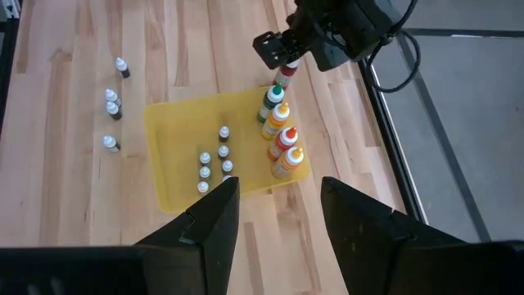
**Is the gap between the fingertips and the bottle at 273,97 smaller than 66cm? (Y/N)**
Y.

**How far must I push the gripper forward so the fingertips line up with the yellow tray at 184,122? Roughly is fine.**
0.41m.

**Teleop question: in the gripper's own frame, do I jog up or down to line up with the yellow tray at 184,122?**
Down.

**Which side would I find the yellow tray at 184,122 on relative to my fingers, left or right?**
Left.

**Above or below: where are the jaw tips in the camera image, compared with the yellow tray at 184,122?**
Below.

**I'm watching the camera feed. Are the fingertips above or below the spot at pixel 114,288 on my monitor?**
Above.

